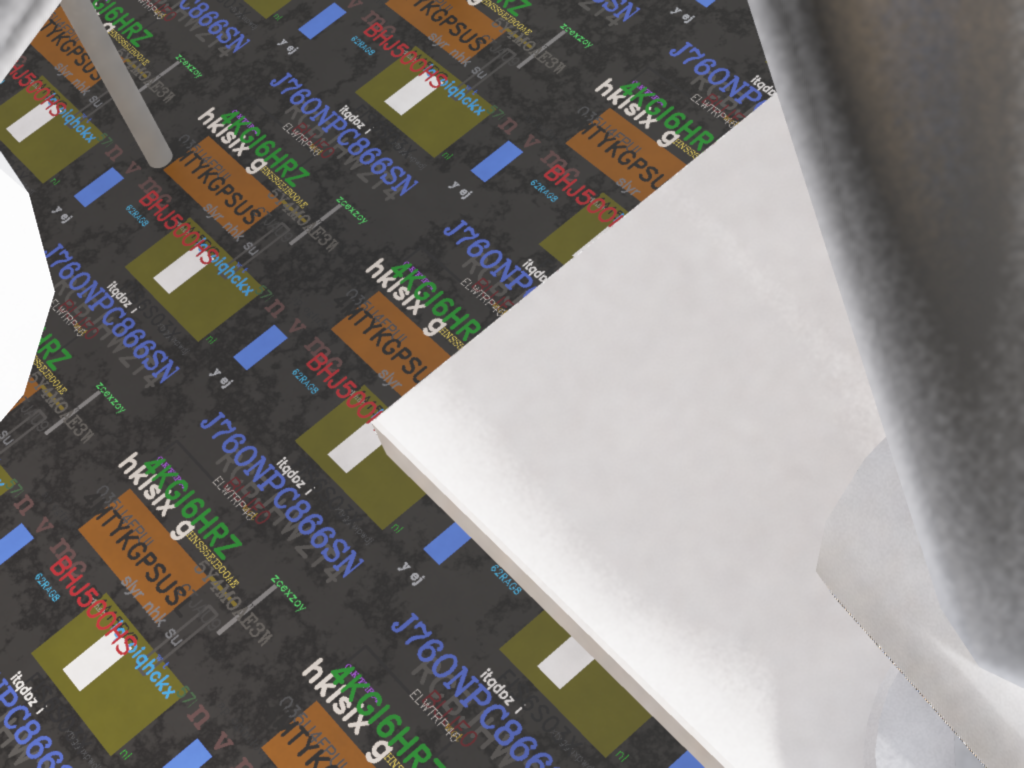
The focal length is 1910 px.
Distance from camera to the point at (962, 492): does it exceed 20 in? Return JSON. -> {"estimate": false}
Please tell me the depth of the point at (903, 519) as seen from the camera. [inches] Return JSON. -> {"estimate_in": 19.3}
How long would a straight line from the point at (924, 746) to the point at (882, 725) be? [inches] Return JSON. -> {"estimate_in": 0.6}
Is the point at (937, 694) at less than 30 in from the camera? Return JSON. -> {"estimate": true}
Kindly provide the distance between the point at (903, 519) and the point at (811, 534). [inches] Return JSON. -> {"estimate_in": 8.0}
